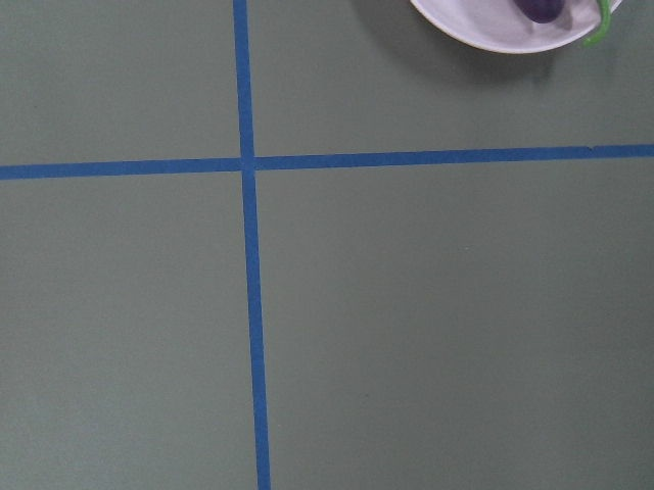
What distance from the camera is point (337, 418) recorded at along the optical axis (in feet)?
1.224

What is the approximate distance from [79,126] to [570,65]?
1.231ft

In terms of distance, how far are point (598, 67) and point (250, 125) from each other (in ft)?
0.897

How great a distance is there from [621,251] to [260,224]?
289 mm

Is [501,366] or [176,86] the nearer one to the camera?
[176,86]

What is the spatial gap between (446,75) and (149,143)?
229mm

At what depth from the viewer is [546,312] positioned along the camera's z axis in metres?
0.379

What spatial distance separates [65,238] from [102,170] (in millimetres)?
57

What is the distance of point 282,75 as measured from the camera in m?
0.355

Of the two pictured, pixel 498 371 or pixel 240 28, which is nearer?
pixel 240 28

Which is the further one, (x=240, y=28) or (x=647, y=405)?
(x=647, y=405)

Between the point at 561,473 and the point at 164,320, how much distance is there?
343 millimetres

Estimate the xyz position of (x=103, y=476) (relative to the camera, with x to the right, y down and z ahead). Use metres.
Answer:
(-0.172, 0.177, 0.364)

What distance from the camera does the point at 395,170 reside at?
0.364 metres

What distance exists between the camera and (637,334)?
38.4 cm

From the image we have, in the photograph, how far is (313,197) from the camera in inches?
14.24

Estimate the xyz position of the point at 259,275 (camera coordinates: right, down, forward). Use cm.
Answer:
(-5.2, 2.2, 36.3)

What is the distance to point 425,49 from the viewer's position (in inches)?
14.14

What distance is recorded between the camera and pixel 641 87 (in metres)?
0.372

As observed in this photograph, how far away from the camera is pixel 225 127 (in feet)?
1.163

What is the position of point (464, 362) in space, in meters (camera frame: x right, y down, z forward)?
(0.109, 0.092, 0.377)
